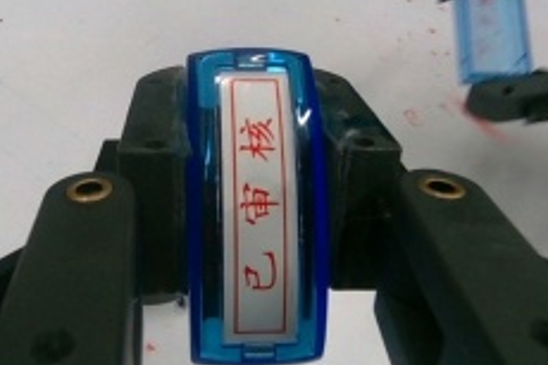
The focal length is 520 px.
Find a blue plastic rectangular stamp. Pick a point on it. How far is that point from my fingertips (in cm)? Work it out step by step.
Where the fingertips would meet: pixel (235, 123), depth ≈ 10.8 cm
Blue plastic rectangular stamp: pixel (256, 165), depth ≈ 8.9 cm
Forward = object depth - fingertip depth = 8.9 - 10.8 = -1.9 cm
Right of the fingertips ≈ 0.3 cm
Down from the fingertips ≈ 0.8 cm
Straight-line distance = sqrt(forward^2 + right^2 + down^2) = sqrt((-1.9)^2 + 0.3^2 + 0.8^2) = 2.1 cm
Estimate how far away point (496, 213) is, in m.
0.073
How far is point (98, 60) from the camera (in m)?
0.309
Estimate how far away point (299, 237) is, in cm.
8.8
